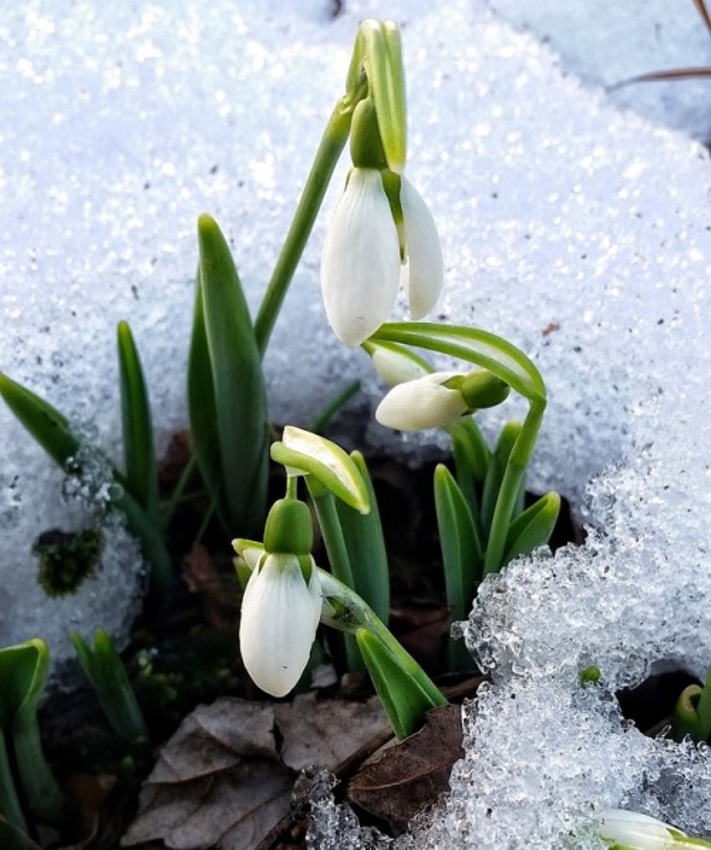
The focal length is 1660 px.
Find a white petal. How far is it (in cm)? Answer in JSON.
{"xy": [360, 259], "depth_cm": 18.8}
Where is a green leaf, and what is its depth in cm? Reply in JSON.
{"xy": [228, 388], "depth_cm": 23.9}
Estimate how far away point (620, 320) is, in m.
0.26
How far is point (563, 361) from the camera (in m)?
0.26
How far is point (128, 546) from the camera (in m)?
0.26
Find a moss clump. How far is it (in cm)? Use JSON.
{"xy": [67, 559], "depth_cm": 25.5}
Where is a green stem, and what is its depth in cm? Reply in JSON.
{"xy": [306, 216], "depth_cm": 21.9}
